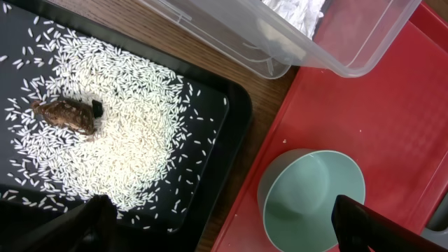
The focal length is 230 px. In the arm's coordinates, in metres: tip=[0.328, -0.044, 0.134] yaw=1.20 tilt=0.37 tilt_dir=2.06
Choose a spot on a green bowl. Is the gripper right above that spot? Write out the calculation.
Green bowl: at (310, 175)
Where the gripper would land: (189, 135)
Error right in the picture ~ 0.145 m
Error up in the picture ~ -0.056 m
Picture right, in the arm's axes = (cos(yaw), sin(yaw)) = (cos(1.20), sin(1.20)) = (0.362, 0.932)
Picture up, in the arm's axes = (-sin(yaw), cos(yaw)) = (-0.932, 0.362)
Move = error right * picture right + error up * picture up = 0.145 * (0.362, 0.932) + (-0.056) * (-0.932, 0.362) = (0.105, 0.115) m
Goal = tip + move = (0.328, -0.044) + (0.105, 0.115) = (0.433, 0.071) m
Length of the move = sqrt(0.105**2 + 0.115**2) = 0.156 m
Lined up (within 0.02 m)? 0.156 >= 0.02, so no
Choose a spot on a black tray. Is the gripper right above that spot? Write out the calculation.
Black tray: at (152, 238)
Where the gripper would land: (189, 135)
Error right in the picture ~ -0.041 m
Error up in the picture ~ -0.113 m
Picture right, in the arm's axes = (cos(yaw), sin(yaw)) = (cos(1.20), sin(1.20)) = (0.362, 0.932)
Picture up, in the arm's axes = (-sin(yaw), cos(yaw)) = (-0.932, 0.362)
Move = error right * picture right + error up * picture up = -0.041 * (0.362, 0.932) + (-0.113) * (-0.932, 0.362) = (0.090, -0.079) m
Goal = tip + move = (0.328, -0.044) + (0.090, -0.079) = (0.418, -0.123) m
Length of the move = sqrt(0.090**2 + (-0.079)**2) = 0.120 m
Lined up (within 0.02 m)? 0.120 >= 0.02, so no
